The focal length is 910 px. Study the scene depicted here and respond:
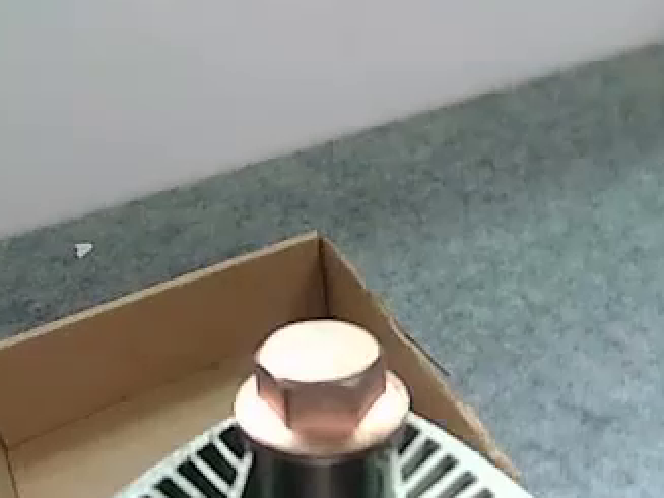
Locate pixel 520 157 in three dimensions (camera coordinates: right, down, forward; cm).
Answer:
(10.6, -5.1, 51.6)

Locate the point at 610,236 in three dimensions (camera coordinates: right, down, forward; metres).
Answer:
(0.138, -0.006, 0.457)

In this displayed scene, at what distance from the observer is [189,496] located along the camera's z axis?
0.108 meters

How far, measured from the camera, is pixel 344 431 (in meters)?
0.112

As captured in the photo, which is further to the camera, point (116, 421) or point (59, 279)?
point (59, 279)

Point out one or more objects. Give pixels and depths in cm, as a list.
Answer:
- copper bolt (323, 494): 11.5 cm

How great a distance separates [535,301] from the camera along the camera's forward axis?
425 millimetres

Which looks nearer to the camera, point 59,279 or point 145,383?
point 145,383

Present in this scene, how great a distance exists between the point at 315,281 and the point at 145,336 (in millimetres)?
78

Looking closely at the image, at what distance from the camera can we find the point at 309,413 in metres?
0.111

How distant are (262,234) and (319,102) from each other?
9.3 cm

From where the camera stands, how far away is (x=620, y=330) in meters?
0.405

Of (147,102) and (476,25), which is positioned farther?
(476,25)

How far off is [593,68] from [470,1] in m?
0.107

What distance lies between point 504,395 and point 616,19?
301mm

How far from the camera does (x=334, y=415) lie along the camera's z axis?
0.111 m

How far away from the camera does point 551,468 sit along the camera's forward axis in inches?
13.81

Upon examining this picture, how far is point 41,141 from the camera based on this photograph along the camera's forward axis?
1.554 feet
